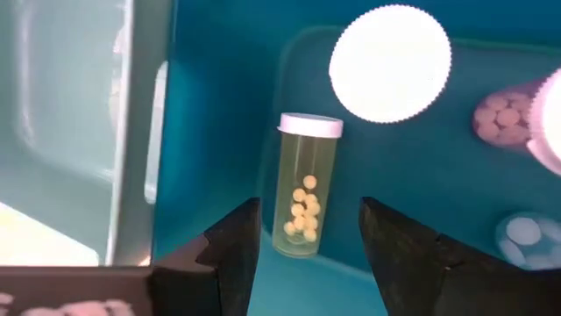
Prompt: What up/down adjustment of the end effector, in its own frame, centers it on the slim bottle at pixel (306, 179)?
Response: up by 0.2 inches

